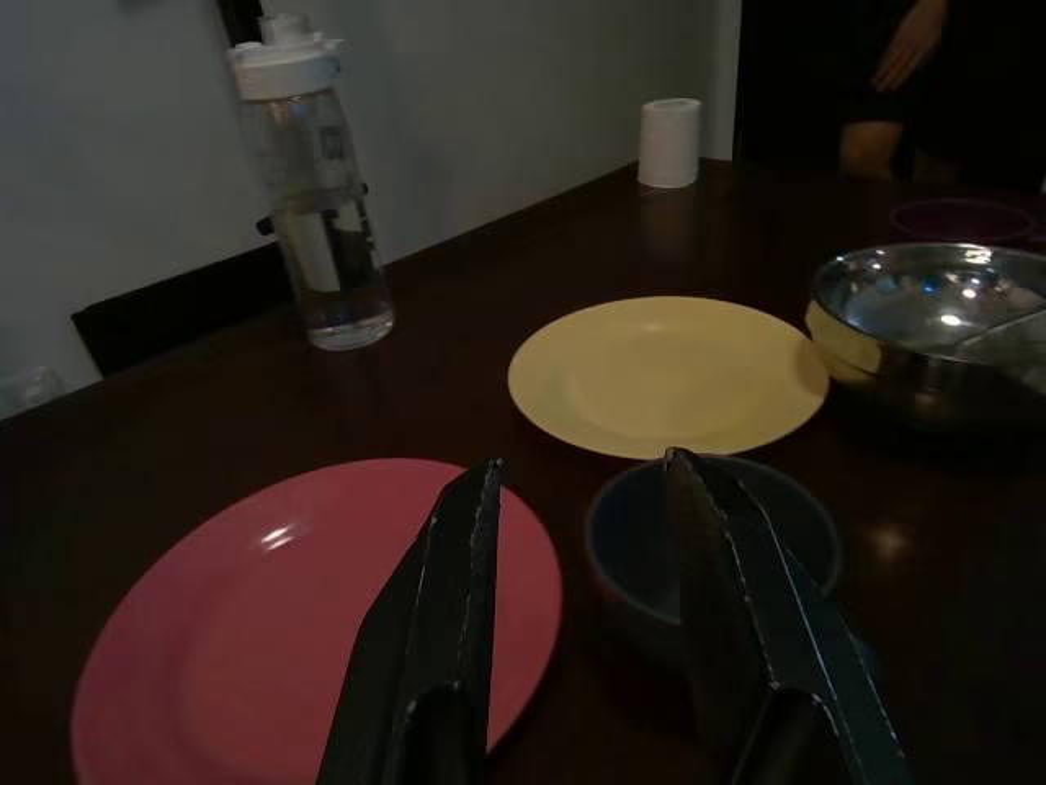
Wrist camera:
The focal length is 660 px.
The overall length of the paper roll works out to 10.0 cm.
